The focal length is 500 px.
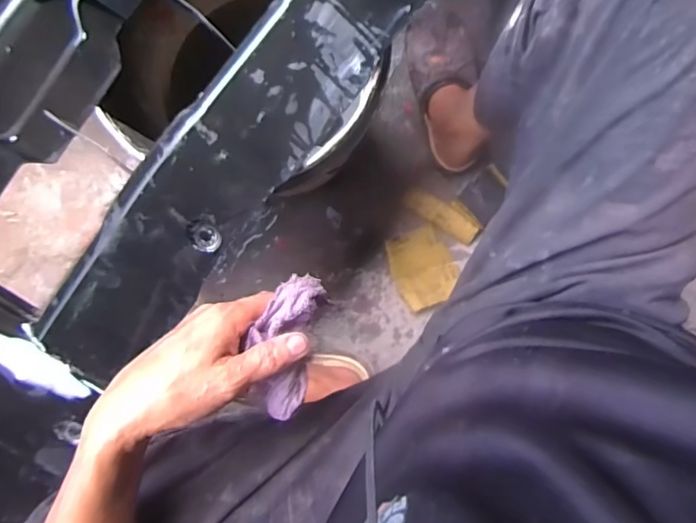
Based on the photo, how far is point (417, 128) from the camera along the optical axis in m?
0.85

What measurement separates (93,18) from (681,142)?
51.8 cm

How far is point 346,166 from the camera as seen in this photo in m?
0.83

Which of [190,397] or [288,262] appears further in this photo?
[288,262]

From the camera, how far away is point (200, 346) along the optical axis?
34.2 centimetres

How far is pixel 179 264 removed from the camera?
48.4 centimetres

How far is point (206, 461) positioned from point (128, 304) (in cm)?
16.9

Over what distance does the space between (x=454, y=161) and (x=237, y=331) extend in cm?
52.6

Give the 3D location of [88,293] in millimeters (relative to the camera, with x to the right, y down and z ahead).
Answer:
(-251, 31, 482)

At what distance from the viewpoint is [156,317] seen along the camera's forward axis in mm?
496

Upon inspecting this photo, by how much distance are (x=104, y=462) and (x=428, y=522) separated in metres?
0.20

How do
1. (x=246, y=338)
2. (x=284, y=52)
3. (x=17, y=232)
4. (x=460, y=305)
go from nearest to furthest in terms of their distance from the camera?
(x=246, y=338)
(x=284, y=52)
(x=460, y=305)
(x=17, y=232)

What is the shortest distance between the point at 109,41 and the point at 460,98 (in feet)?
1.55

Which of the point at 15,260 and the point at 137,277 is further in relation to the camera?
the point at 15,260

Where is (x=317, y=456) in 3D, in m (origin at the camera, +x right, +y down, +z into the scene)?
(-0.029, 0.189, 0.483)

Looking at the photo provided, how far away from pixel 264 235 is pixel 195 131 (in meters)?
0.41

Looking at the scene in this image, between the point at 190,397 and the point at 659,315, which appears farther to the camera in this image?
the point at 659,315

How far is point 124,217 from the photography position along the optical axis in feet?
1.53

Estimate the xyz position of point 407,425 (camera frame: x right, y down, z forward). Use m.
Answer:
(0.049, 0.134, 0.408)

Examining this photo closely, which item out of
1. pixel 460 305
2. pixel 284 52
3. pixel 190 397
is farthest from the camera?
pixel 460 305

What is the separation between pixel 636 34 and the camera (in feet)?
1.22

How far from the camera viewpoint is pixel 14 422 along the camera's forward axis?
0.51 meters

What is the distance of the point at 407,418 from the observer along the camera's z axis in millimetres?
412
